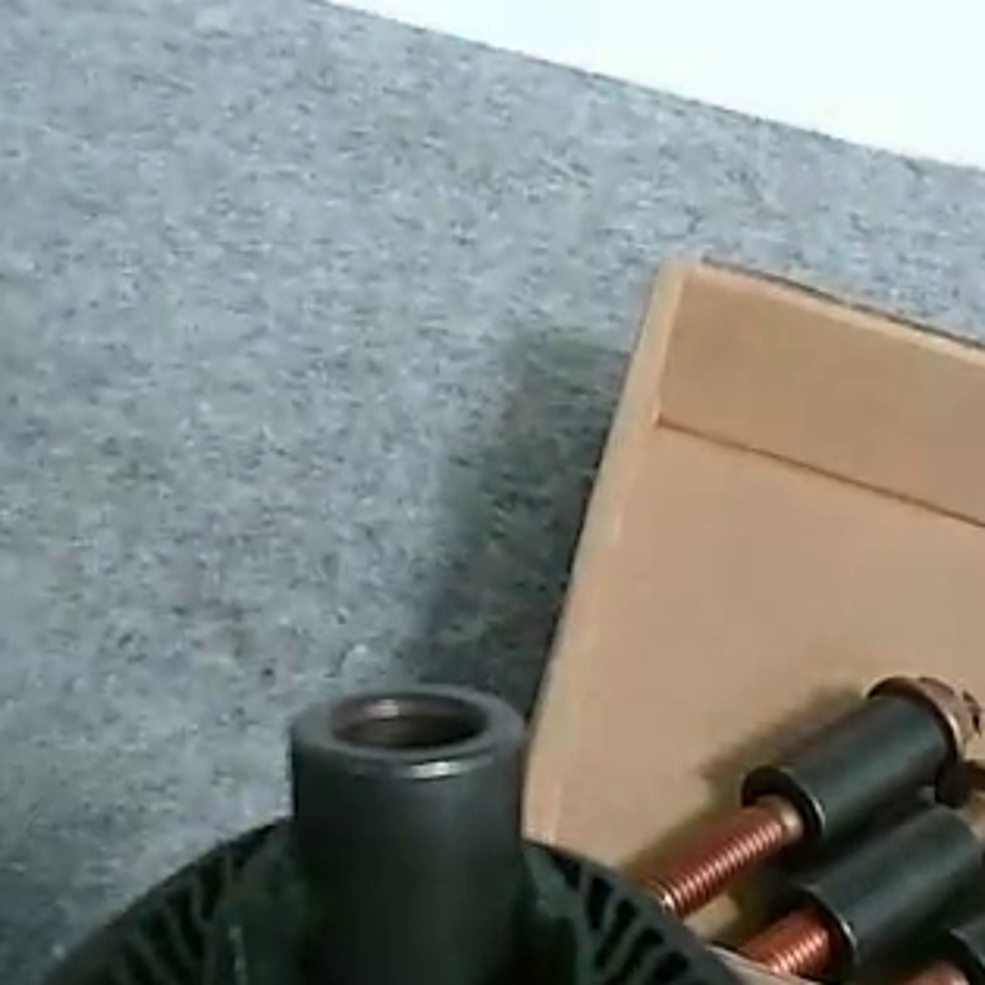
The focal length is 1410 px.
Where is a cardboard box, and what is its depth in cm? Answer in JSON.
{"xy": [848, 497], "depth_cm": 31.0}
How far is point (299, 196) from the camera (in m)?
0.34
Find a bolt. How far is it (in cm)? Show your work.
Position in the image: (911, 726)
Endpoints: (786, 758), (839, 835)
Size in the image = sqrt((839 - 786)^2 + (835 - 758)^2) = 93 px
Real size: about 1.5 cm
Distance = focal length * real size / size in the image = 1410 * 1.5 / 93 = 22.7 cm
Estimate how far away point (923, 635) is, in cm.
28.6
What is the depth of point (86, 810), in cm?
21.9
